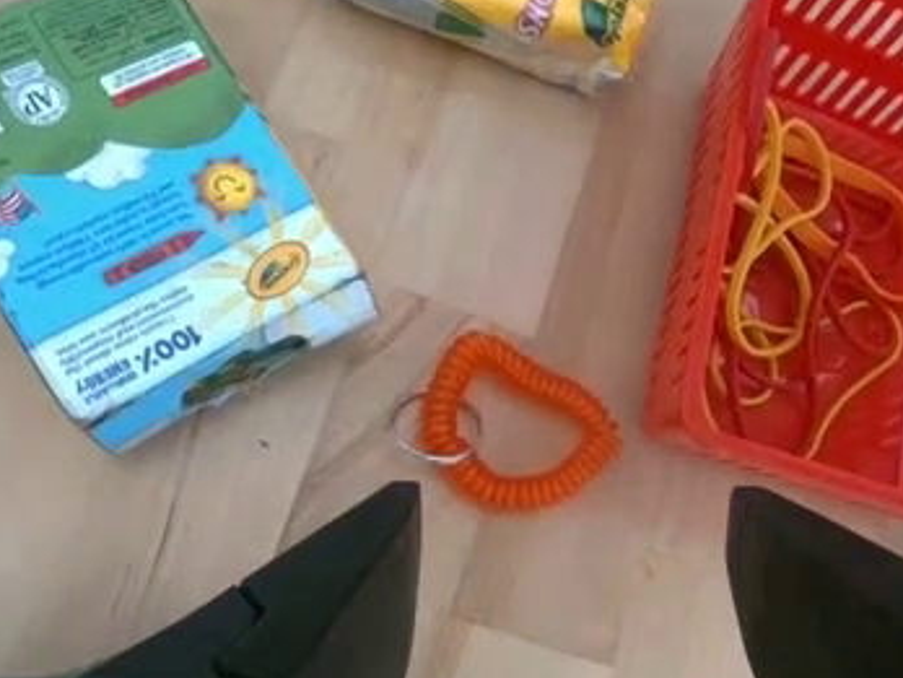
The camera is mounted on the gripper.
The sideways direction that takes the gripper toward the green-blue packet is left.
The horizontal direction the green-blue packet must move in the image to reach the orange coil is right.
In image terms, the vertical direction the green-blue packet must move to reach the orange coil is down.
